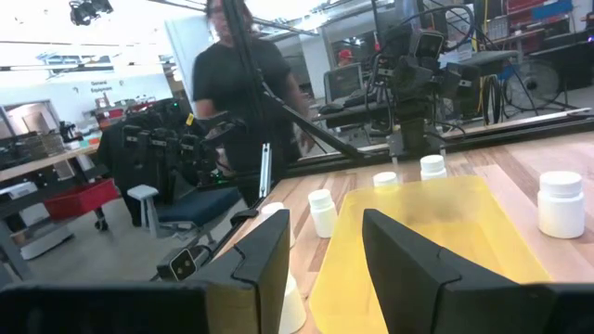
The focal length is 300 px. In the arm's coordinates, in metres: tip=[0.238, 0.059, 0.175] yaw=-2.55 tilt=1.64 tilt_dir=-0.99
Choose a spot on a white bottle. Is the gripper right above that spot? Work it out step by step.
White bottle: pixel (561, 203)
Spot straight below the gripper: below the image
Gap right in the image ≈ 0.256 m
Gap up in the image ≈ 0.210 m
Image right, in the arm's axes = (cos(yaw), sin(yaw)) = (cos(-2.55), sin(-2.55)) = (-0.830, -0.558)
Image up, in the arm's axes = (-sin(yaw), cos(yaw)) = (0.558, -0.830)
Move = gap right × image right + gap up × image up = 0.256 × (-0.830, -0.558) + 0.210 × (0.558, -0.830) = (-0.095, -0.317) m
Target = tip + move = (0.238, 0.059) + (-0.095, -0.317) = (0.143, -0.258) m
Distance to move = √((-0.095)² + (-0.317)²) = 0.331 m
Lined up (within 0.02 m)? 0.331 ≥ 0.02, so no
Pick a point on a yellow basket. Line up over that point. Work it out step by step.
Yellow basket: pixel (448, 208)
Spot straight below the gripper: below the image
Gap right in the image ≈ 0.172 m
Gap up in the image ≈ 0.303 m
Image right, in the arm's axes = (cos(yaw), sin(yaw)) = (cos(-2.55), sin(-2.55)) = (-0.830, -0.558)
Image up, in the arm's axes = (-sin(yaw), cos(yaw)) = (0.558, -0.830)
Move = gap right × image right + gap up × image up = 0.172 × (-0.830, -0.558) + 0.303 × (0.558, -0.830) = (0.026, -0.347) m
Target = tip + move = (0.238, 0.059) + (0.026, -0.347) = (0.264, -0.288) m
Distance to move = √(0.026² + (-0.347)²) = 0.348 m
Lined up before moving (within 0.02 m)? 0.348 ≥ 0.02, so no
